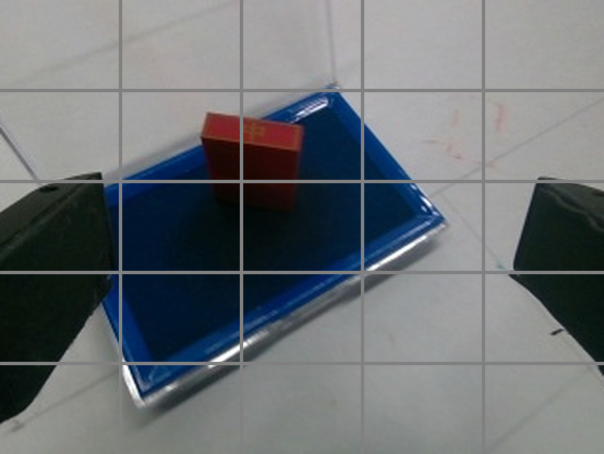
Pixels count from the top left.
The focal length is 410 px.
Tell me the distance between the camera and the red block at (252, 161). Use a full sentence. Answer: The distance from the camera to the red block at (252, 161) comes out to 14.4 centimetres.
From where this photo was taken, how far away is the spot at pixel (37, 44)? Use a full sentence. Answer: The camera depth at the spot at pixel (37, 44) is 21.8 centimetres.
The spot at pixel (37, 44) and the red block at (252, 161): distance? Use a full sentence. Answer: The distance of the spot at pixel (37, 44) from the red block at (252, 161) is about 16.7 centimetres.
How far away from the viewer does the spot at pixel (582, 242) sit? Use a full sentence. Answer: The distance from the camera to the spot at pixel (582, 242) is 7.5 centimetres.
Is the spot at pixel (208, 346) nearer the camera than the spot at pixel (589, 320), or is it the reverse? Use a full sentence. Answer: Of the two, the spot at pixel (208, 346) and the spot at pixel (589, 320), the one nearest the camera is the spot at pixel (589, 320).
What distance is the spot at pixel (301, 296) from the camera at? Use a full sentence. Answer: In this image, the depth of the spot at pixel (301, 296) is roughly 15.2 centimetres.
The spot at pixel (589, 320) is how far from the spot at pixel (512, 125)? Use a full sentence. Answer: The spot at pixel (589, 320) lies at a distance from the spot at pixel (512, 125) of about 16.7 centimetres.
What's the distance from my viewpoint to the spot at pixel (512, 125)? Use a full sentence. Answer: Judging by eye, the spot at pixel (512, 125) is 21.6 centimetres from the camera.
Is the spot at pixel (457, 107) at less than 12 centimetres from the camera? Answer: no
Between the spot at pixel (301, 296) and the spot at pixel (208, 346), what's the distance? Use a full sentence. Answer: The distance of the spot at pixel (301, 296) from the spot at pixel (208, 346) is about 3.8 centimetres.
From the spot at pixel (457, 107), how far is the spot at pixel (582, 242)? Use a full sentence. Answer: The Euclidean distance from the spot at pixel (457, 107) to the spot at pixel (582, 242) measures 16.2 centimetres.
